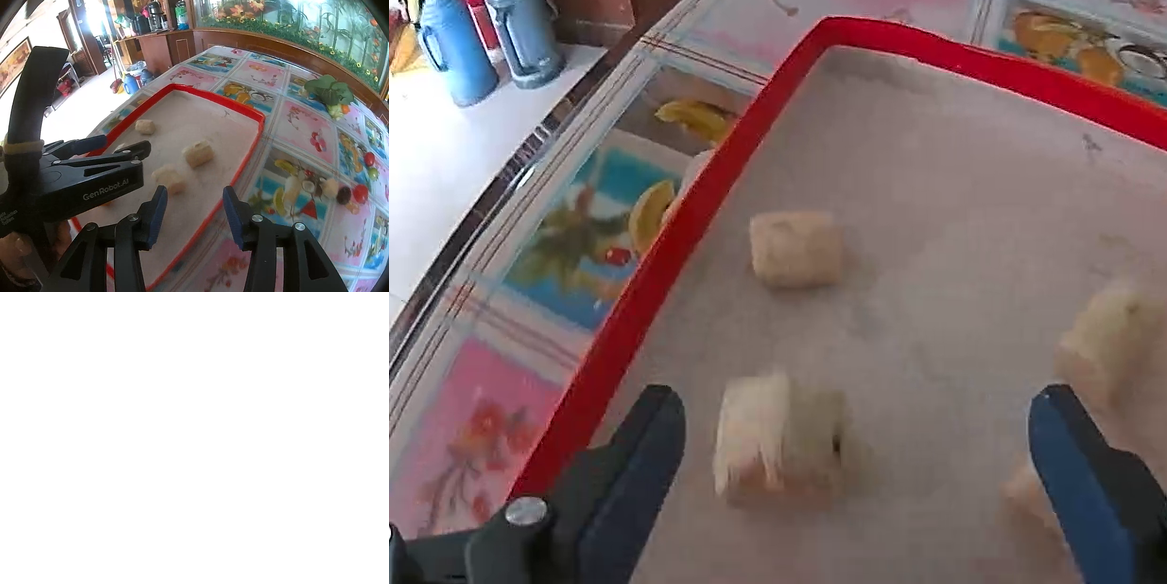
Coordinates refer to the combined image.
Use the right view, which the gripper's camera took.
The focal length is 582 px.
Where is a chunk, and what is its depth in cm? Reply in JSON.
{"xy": [781, 445], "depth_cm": 13.0}
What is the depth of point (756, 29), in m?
0.27
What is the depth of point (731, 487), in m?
0.13
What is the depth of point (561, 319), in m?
0.18
